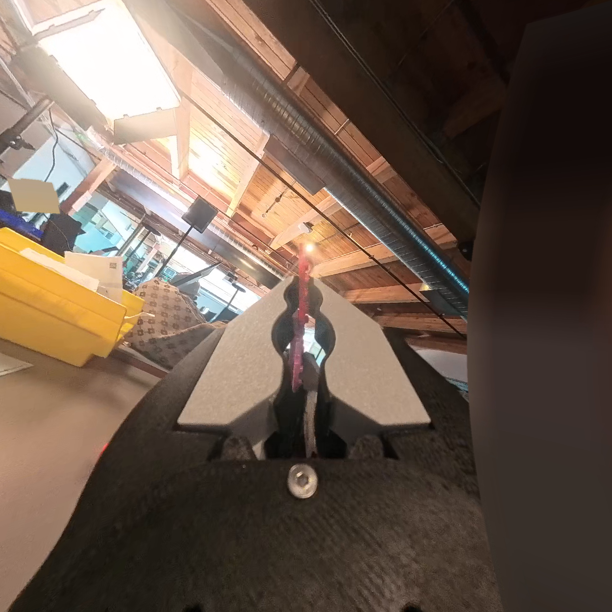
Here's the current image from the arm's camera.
I need to know: is the surface at (17, 511) over 6.3 centimetres from the camera? Return a boolean. -> True
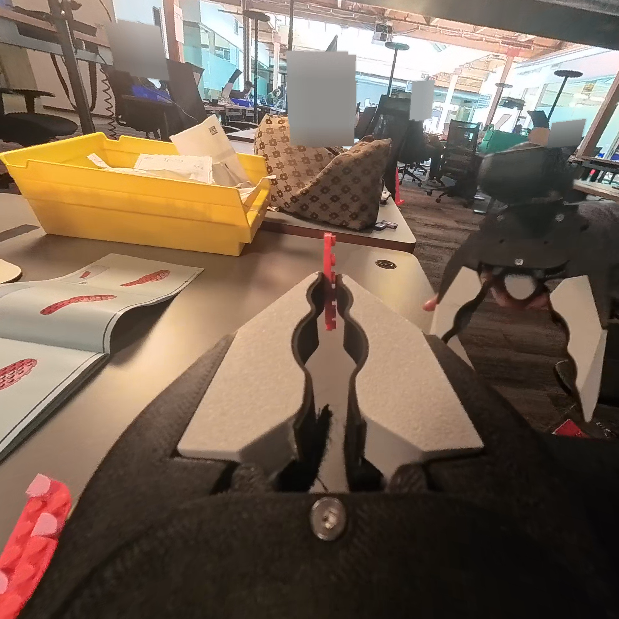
I need to know: is the surface at (520, 259) over 10 centimetres from the camera? Return a boolean. -> True
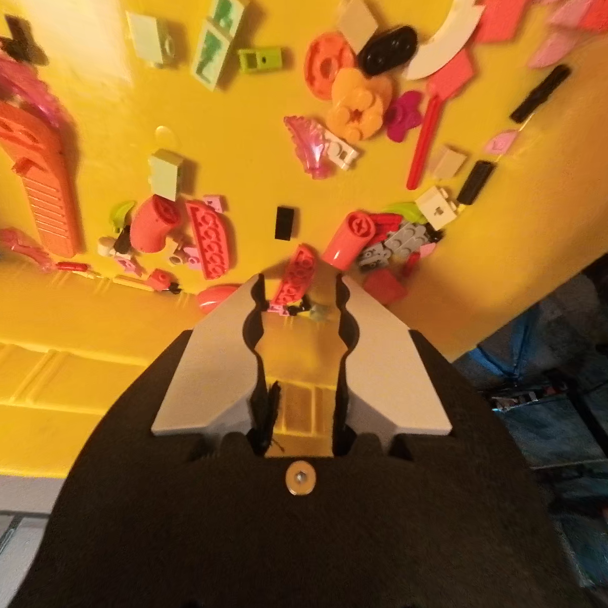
I need to know: is the surface at (261, 227) over 20 centimetres from the camera? Return a boolean. -> False
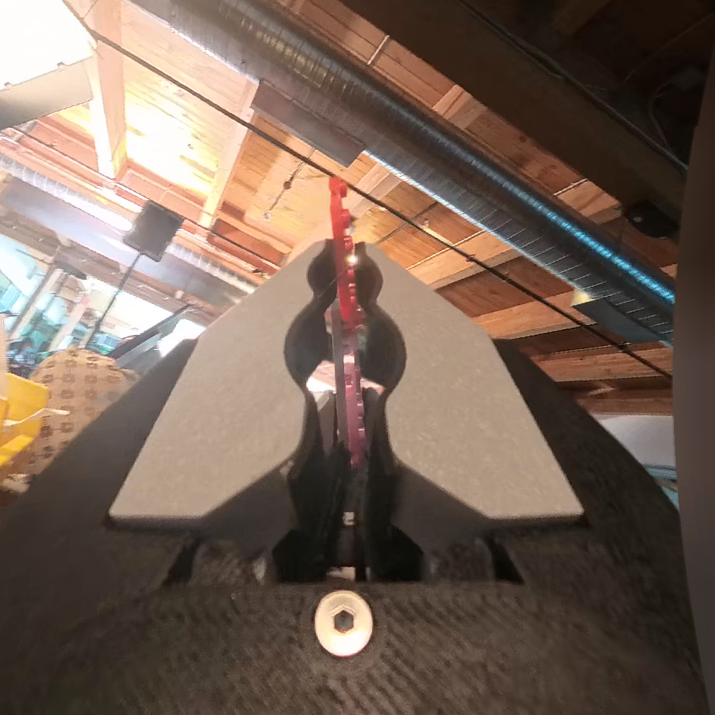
I need to know: is the surface at (487, 21) over 400 centimetres from the camera? Return a boolean. -> False
